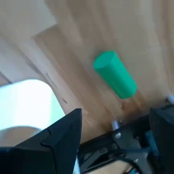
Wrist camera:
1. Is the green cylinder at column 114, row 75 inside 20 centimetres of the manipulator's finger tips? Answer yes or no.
yes
